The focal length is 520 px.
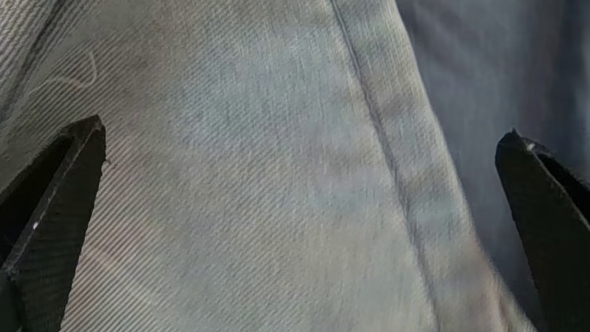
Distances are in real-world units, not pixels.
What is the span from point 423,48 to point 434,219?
50 mm

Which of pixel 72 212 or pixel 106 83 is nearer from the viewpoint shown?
pixel 72 212

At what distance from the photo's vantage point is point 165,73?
0.140 meters

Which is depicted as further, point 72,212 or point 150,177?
point 150,177

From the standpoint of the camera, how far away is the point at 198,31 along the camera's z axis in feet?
0.460

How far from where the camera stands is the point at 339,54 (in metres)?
0.143

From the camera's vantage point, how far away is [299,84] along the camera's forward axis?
0.143 m

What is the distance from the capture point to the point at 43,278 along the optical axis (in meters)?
0.084

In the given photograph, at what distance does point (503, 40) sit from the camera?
15.2 cm

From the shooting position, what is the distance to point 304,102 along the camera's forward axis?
143mm

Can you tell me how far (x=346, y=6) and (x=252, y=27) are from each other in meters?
0.026

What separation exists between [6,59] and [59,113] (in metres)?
0.026

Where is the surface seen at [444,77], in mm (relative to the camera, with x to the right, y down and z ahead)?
(43, -26, 153)

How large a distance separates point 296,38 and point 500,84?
0.060 m

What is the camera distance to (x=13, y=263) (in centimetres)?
7.4

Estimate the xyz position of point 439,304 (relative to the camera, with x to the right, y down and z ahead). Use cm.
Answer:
(3.8, 3.6, 14.0)

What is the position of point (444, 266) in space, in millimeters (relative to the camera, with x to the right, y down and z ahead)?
(39, 26, 141)

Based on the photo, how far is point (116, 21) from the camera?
135mm

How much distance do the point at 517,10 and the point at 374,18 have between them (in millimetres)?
42

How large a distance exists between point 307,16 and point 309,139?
34 mm
